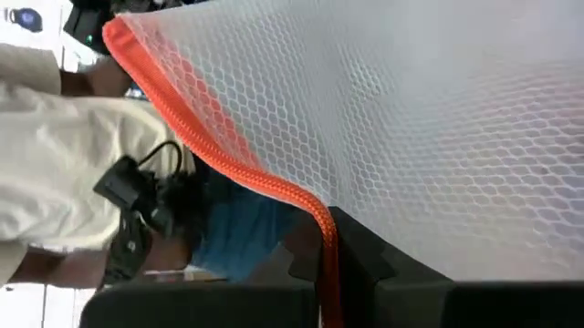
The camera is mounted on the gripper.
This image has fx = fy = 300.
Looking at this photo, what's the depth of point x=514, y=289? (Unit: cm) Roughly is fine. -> 3 centimeters
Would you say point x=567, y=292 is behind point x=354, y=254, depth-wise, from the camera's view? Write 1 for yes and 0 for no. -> 0
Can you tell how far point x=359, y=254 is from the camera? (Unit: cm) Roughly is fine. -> 7 centimeters
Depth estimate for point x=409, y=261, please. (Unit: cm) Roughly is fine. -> 6 centimeters
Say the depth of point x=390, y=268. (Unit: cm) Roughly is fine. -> 6 centimeters
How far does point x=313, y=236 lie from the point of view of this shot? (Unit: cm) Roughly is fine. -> 8 centimeters
